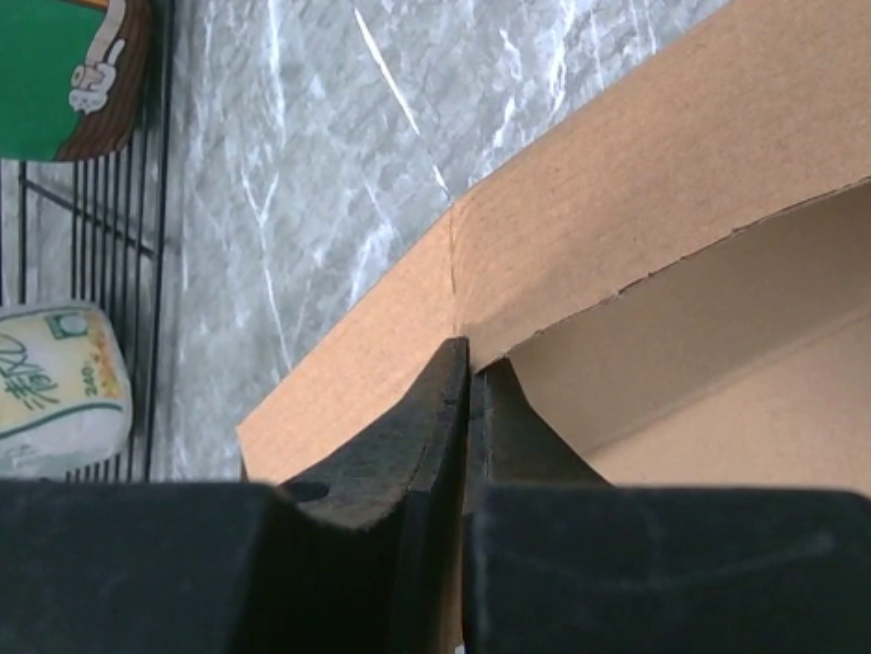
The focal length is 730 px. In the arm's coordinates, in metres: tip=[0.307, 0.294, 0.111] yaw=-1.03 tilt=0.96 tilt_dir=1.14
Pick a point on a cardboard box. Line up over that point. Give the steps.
Cardboard box: pixel (862, 125)
Where the gripper would land: (651, 308)
Offset right in the picture ≈ 0.066 m
Offset up in the picture ≈ 0.046 m
Picture right, in the arm's axes = (cos(yaw), sin(yaw)) = (cos(-1.03), sin(-1.03)) = (0.515, -0.857)
Picture up, in the arm's axes = (-sin(yaw), cos(yaw)) = (0.857, 0.515)
Move = offset right × picture right + offset up × picture up = 0.066 × (0.515, -0.857) + 0.046 × (0.857, 0.515) = (0.073, -0.033) m
Target = tip + move = (0.307, 0.294) + (0.073, -0.033) = (0.380, 0.261) m
Distance to move = √(0.073² + (-0.033)²) = 0.080 m
Lined up to begin with (within 0.02 m)? 0.080 ≥ 0.02, so no
